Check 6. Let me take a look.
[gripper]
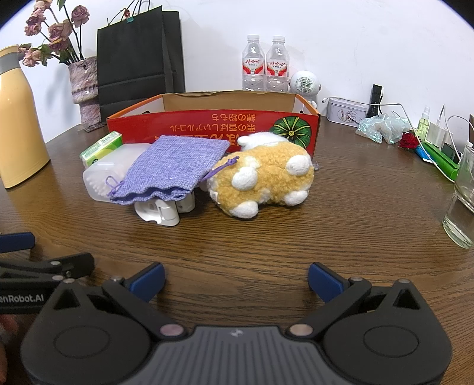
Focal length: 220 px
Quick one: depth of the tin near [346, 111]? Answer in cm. 47.2
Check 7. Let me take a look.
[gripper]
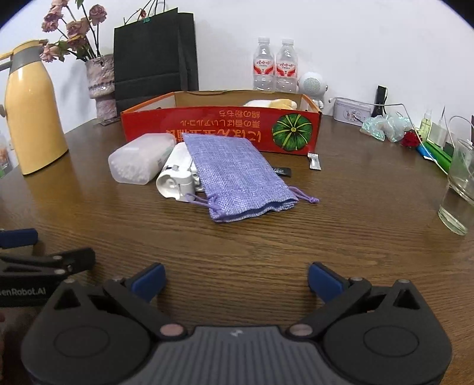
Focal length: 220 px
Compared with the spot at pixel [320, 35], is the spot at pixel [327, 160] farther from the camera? no
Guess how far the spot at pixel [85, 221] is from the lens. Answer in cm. 20.0
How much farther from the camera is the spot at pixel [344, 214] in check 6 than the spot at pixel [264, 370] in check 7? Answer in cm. 16.4
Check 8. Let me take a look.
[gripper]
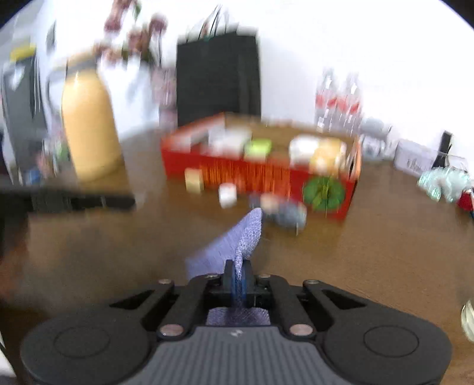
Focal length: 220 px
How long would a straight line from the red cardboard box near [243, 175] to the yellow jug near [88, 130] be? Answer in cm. 37.4
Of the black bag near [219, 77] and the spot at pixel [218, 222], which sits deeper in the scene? black bag near [219, 77]
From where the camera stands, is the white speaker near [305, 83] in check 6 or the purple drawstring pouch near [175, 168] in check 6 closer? purple drawstring pouch
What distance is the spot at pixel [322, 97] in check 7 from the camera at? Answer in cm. 51.2
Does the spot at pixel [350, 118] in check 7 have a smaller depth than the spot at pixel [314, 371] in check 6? no
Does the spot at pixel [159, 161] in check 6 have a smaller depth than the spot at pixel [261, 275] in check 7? no
